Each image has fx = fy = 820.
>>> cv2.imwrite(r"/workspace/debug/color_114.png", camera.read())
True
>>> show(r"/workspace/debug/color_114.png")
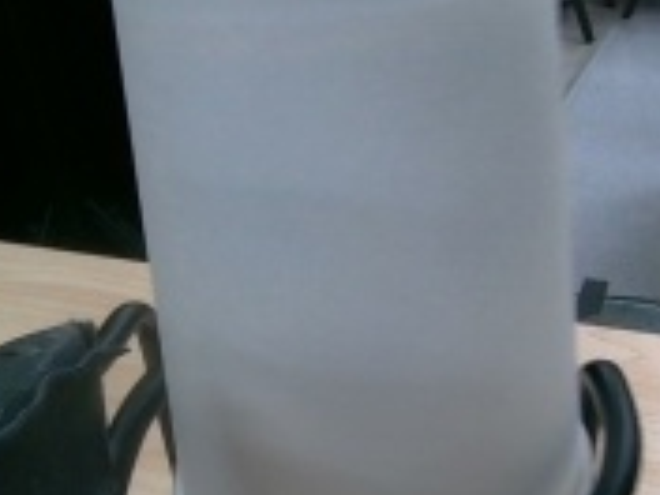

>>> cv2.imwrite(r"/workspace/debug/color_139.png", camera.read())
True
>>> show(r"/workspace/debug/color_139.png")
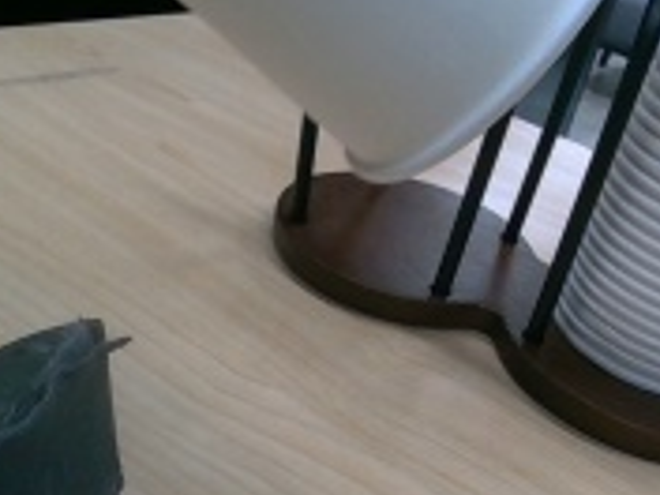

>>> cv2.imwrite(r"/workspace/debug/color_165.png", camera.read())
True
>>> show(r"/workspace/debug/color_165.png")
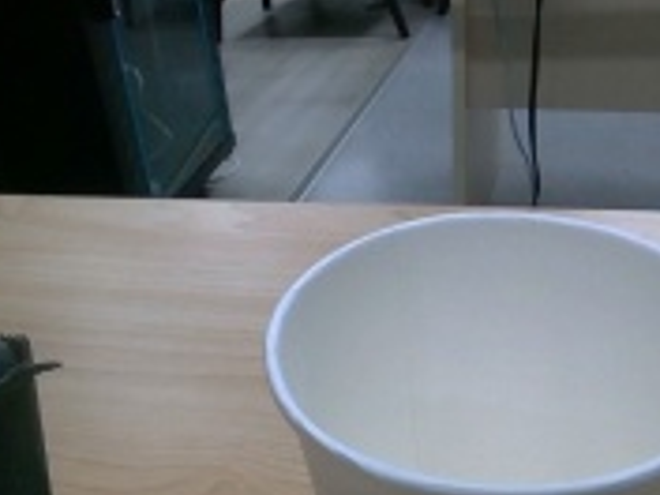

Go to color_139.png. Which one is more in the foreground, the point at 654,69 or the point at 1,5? Pretty sure it's the point at 654,69.
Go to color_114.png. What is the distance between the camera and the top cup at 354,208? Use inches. Looks like 3.6 inches.
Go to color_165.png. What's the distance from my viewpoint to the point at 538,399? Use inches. The camera is 6.6 inches from the point at 538,399.
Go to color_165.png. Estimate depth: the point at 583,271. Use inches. 6.0 inches, roughly.
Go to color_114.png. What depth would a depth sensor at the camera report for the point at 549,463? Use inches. It's about 4.6 inches away.
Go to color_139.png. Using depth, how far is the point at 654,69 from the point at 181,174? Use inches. 7.9 inches
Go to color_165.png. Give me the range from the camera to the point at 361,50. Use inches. Maybe 120.4 inches.
